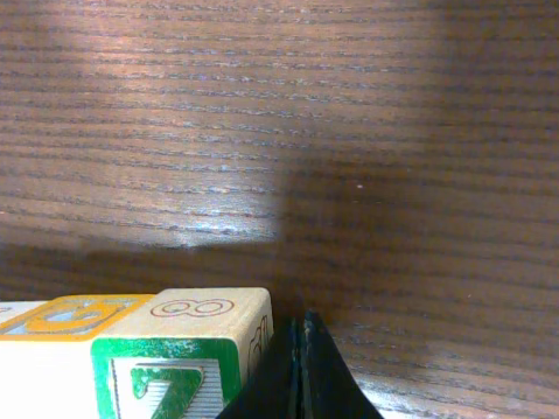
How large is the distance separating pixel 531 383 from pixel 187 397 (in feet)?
0.27

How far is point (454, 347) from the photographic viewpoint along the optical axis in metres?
0.09

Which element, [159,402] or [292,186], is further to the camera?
[292,186]

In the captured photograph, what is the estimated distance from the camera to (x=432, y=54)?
3.40 inches

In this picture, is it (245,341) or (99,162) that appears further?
(99,162)

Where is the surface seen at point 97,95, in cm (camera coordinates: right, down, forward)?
(-4.8, -3.0, 10.1)

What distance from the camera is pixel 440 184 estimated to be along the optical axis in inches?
3.50

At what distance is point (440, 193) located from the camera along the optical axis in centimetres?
8.9

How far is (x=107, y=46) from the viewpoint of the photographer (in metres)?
0.10

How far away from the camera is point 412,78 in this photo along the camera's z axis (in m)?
0.09

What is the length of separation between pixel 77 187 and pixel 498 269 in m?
0.11

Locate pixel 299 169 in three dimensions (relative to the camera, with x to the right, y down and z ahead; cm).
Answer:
(0.5, -1.0, 9.4)

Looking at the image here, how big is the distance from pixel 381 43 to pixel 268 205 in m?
0.05

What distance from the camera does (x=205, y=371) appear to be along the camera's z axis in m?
0.07

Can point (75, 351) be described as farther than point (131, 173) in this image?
No

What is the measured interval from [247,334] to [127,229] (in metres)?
0.05

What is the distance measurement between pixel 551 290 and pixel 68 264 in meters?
0.12

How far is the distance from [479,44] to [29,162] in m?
0.12

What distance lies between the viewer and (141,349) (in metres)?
0.07

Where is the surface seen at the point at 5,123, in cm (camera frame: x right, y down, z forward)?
(-7.6, -2.4, 10.7)

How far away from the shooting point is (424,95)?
0.09m
